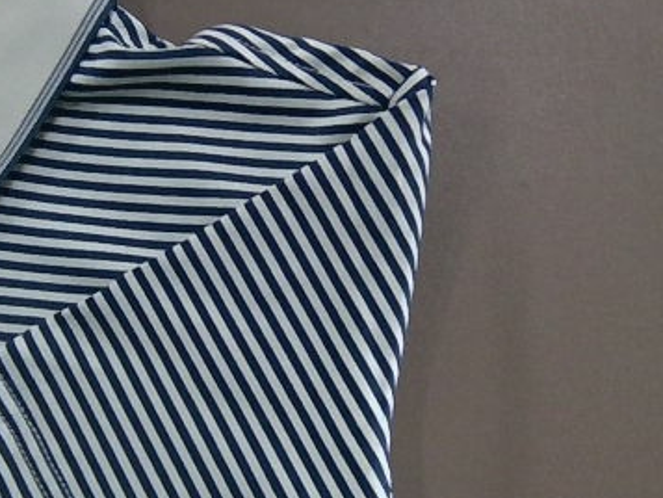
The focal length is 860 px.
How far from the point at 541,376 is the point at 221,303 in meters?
0.107

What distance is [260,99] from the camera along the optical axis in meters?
0.294

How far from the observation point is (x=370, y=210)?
281 mm

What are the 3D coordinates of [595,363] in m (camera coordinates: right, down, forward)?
(0.085, 0.037, 0.287)

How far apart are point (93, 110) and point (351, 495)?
15.6 cm

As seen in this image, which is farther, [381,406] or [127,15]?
[127,15]

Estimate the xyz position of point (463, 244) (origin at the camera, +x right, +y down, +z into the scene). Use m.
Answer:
(0.044, -0.001, 0.293)

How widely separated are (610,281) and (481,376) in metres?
0.052

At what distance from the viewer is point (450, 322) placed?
0.947 ft

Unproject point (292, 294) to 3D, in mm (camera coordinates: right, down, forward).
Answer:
(-13, 15, 283)

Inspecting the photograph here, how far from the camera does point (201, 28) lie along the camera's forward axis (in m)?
0.305

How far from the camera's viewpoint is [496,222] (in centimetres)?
29.5

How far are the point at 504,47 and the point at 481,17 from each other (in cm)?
1.3

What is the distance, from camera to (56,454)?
274 millimetres

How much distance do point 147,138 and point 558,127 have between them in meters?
0.139

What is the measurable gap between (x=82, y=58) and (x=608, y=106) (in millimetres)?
178

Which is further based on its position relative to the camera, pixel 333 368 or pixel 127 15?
pixel 127 15

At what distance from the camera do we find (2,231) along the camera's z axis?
28.7 cm

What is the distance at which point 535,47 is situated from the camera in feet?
1.001

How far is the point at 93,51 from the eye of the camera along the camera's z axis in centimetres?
29.0
